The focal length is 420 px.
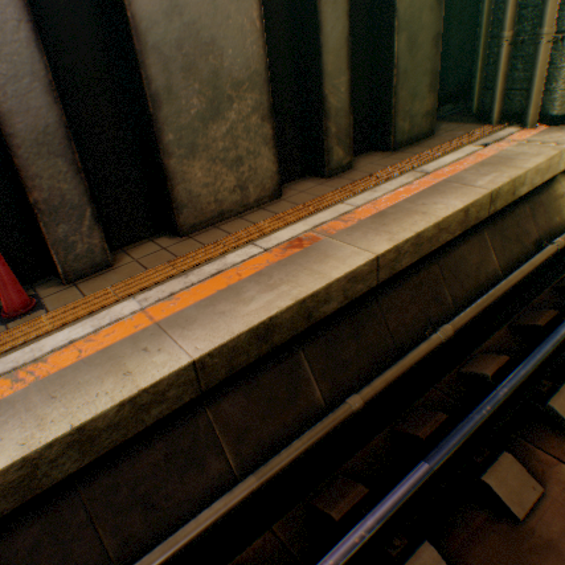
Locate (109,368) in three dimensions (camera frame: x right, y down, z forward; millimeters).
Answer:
(-1269, 619, 2992)

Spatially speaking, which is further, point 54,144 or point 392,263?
point 392,263

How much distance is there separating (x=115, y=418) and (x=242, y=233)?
251cm

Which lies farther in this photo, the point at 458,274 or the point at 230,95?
the point at 458,274

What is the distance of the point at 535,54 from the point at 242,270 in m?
5.80

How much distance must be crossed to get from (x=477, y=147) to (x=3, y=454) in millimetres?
6793

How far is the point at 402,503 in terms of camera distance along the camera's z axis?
2969 millimetres

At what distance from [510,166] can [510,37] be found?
2.50 m

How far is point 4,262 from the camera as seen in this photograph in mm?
3517

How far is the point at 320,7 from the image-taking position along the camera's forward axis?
493 centimetres

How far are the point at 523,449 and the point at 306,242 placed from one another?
253 cm

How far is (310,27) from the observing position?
5.10 m

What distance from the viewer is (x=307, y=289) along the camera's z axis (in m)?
3.66

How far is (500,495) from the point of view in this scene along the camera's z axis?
3.23 metres

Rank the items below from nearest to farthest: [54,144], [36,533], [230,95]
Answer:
[36,533]
[54,144]
[230,95]

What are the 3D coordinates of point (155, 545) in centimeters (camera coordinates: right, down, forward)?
(-91, 185, 300)

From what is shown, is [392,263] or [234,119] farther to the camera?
[234,119]

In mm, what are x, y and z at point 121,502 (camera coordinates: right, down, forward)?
(-1128, 1511, 2898)

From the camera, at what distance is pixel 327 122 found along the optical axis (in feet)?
18.5

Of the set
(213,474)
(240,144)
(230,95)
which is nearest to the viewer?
(213,474)

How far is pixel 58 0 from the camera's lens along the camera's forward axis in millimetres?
3500

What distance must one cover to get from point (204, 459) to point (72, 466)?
970 millimetres

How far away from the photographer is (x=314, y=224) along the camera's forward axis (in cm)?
474
